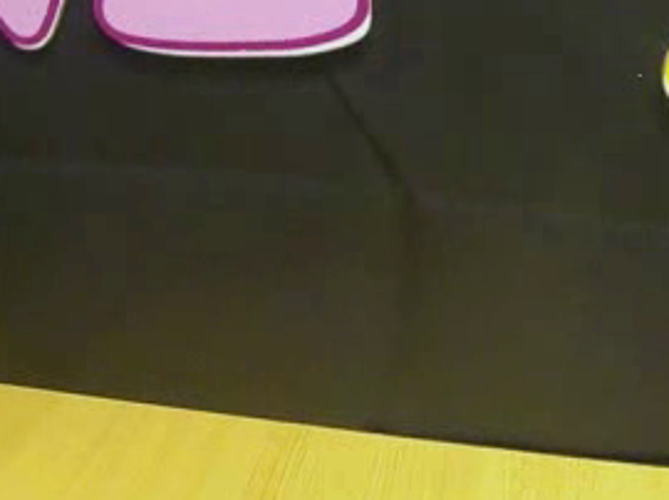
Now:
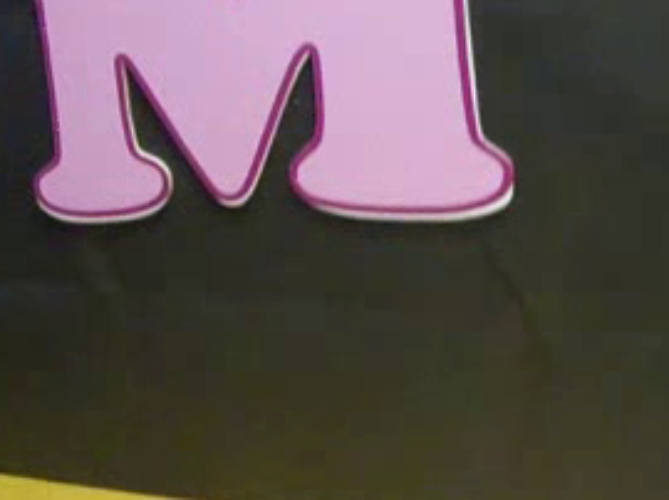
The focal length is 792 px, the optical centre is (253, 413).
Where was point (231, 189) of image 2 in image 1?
[29, 30]
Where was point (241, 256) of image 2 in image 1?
[52, 109]
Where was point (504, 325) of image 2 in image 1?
[367, 190]
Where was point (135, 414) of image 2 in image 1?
out of view
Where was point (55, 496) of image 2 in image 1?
out of view
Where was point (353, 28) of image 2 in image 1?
out of view
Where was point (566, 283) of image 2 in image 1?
[443, 139]
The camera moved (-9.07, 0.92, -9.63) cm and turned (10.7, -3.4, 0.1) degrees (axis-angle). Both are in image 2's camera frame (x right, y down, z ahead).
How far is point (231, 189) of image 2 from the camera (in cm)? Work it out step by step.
In image 1: (29, 30)
Lens distortion: too large to triangulate
Depth ≈ 56.0 cm
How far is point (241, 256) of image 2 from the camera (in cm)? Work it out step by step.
In image 1: (52, 109)
Lens distortion: too large to triangulate
Depth ≈ 59.2 cm
